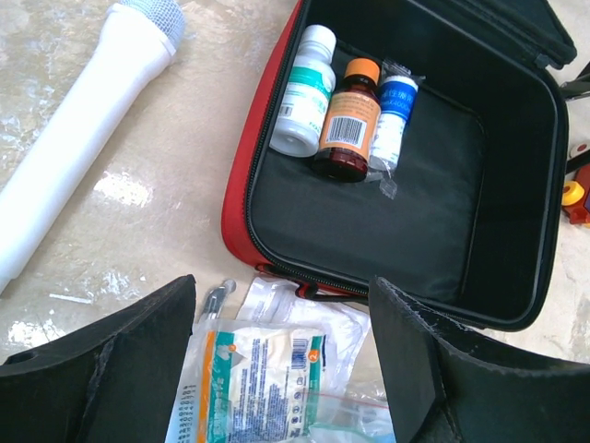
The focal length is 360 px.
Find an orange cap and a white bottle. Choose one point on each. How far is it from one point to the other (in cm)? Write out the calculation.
Orange cap: pixel (361, 66), depth ≈ 29.6 cm
White bottle: pixel (312, 78), depth ≈ 26.5 cm
Difference in the image plane ≈ 4.8 cm
Depth difference = 29.6 − 26.5 = 3.1 cm
Total distance = √(difference in the image plane² + depth difference²) = √(4.8² + 3.1²) = 5.7 cm
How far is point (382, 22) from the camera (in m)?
0.289
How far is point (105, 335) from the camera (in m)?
0.085
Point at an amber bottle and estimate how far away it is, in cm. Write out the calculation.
Position in the image: (341, 159)
Edges: (336, 178), (370, 60)
Span in the image = √((370 − 336)² + (178 − 60)²) = 123 px
Physical span ≈ 10.2 cm
Distance = focal length × physical span / span in the image = 360 × 10.2 / 123 = 29.9 cm
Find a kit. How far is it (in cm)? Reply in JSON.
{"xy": [464, 239], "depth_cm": 35.7}
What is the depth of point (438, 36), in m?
0.292
